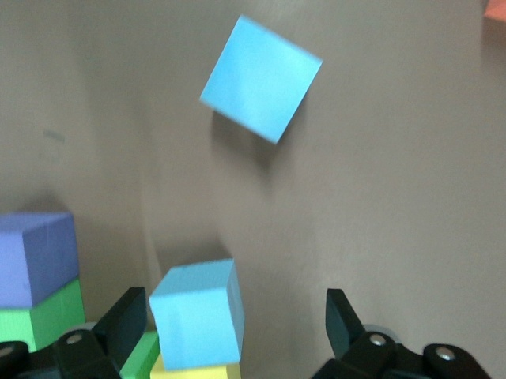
Looking from the bottom of the picture upward, is the purple block @ [39, 264] seen earlier than the green block @ [37, 325]? -> no
Turned a quarter turn clockwise, would the purple block @ [39, 264] sit above the light blue block @ [262, 75] in the picture? -> yes
After trading the spots of the light blue block @ [262, 75] and the green block @ [37, 325], which way would the light blue block @ [262, 75] have moved in the picture, left or right? -> left
Should someone who says the purple block @ [39, 264] appears left of the gripper in the wrist camera view be corrected? -> no
